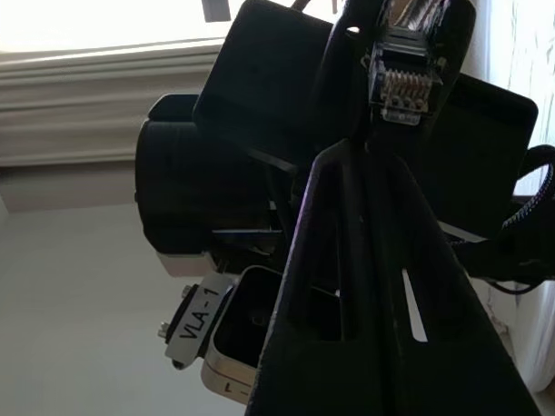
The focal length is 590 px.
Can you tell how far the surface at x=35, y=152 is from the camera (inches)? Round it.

110in.

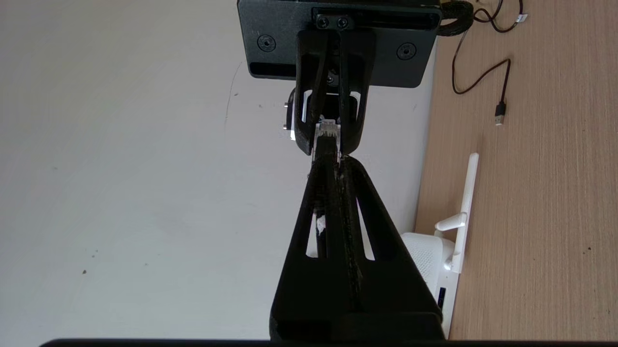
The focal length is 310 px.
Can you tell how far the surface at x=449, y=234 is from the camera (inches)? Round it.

19in.

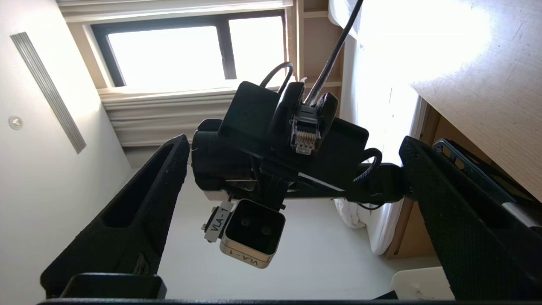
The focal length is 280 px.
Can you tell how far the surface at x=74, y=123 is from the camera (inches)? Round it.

84in.

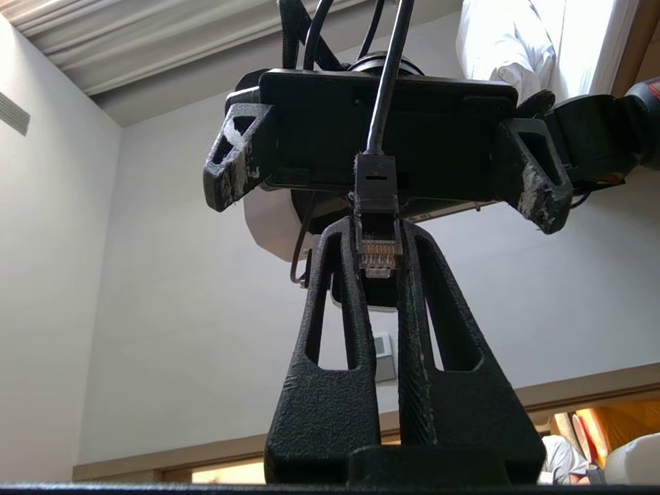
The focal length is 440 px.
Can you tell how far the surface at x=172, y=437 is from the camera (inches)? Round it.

70in.

